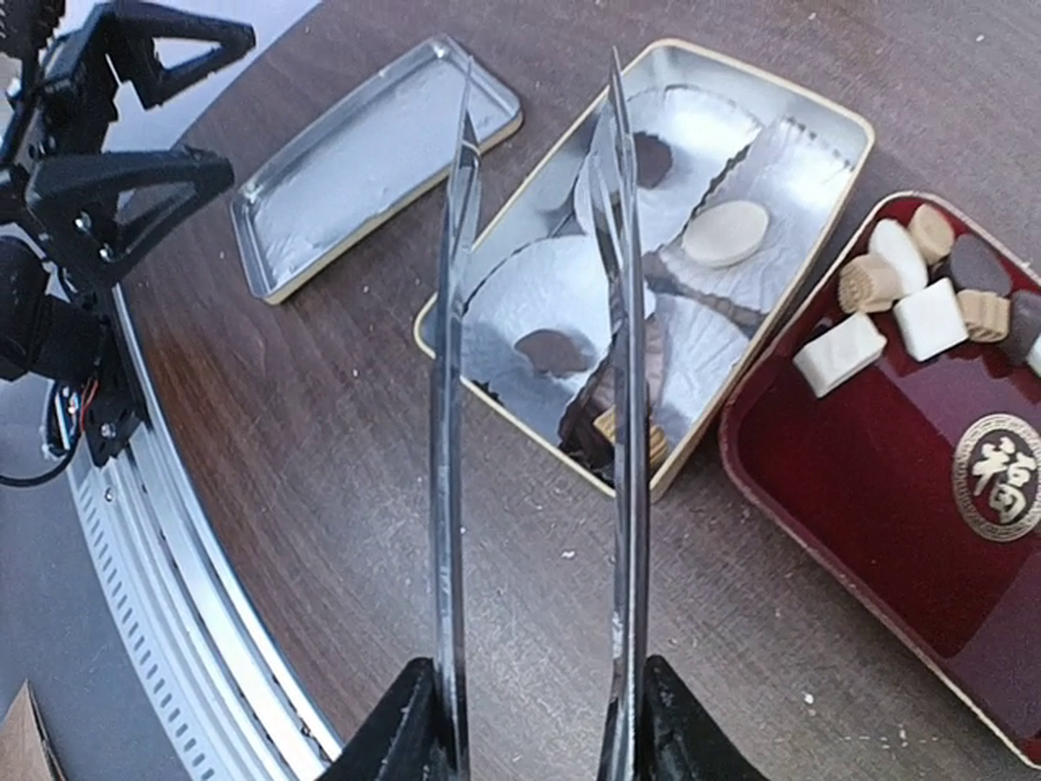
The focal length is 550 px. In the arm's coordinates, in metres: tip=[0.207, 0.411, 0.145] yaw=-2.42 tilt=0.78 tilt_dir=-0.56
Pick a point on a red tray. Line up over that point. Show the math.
Red tray: pixel (851, 467)
Where the gripper would land: (626, 618)
Offset right in the picture ≈ 0.099 m
Offset up in the picture ≈ 0.053 m
Picture right, in the arm's axes = (cos(yaw), sin(yaw)) = (cos(-2.42), sin(-2.42)) = (-0.751, -0.661)
Picture up, in the arm's axes = (-sin(yaw), cos(yaw)) = (0.661, -0.751)
Move = offset right × picture right + offset up × picture up = 0.099 × (-0.751, -0.661) + 0.053 × (0.661, -0.751) = (-0.039, -0.105) m
Goal = tip + move = (0.207, 0.411) + (-0.039, -0.105) = (0.168, 0.306) m
Distance to move = √((-0.039)² + (-0.105)²) = 0.112 m
Already lined up (within 0.02 m)? 0.112 ≥ 0.02, so no
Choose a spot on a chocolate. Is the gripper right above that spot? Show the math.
Chocolate: pixel (973, 267)
Where the gripper would land: (626, 618)
Offset right in the picture ≈ 0.172 m
Offset up in the picture ≈ 0.127 m
Picture right, in the arm's axes = (cos(yaw), sin(yaw)) = (cos(-2.42), sin(-2.42)) = (-0.751, -0.661)
Picture up, in the arm's axes = (-sin(yaw), cos(yaw)) = (0.661, -0.751)
Move = offset right × picture right + offset up × picture up = 0.172 × (-0.751, -0.661) + 0.127 × (0.661, -0.751) = (-0.045, -0.209) m
Goal = tip + move = (0.207, 0.411) + (-0.045, -0.209) = (0.162, 0.202) m
Distance to move = √((-0.045)² + (-0.209)²) = 0.214 m
Lined up (within 0.02 m)? 0.214 ≥ 0.02, so no
